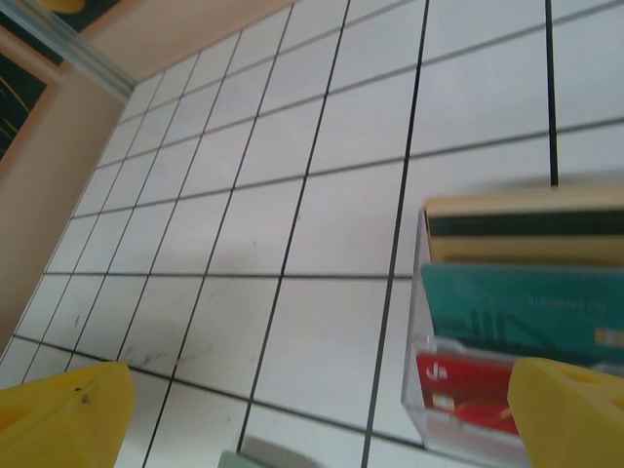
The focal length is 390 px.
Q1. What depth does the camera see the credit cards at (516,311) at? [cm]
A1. Roughly 17.1cm from the viewpoint.

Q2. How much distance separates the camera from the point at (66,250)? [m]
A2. The depth is 0.608m.

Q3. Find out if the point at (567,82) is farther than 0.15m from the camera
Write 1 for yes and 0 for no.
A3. 1

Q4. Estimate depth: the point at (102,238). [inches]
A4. Estimated at 21.7in.

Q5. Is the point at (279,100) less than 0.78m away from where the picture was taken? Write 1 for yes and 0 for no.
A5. 1

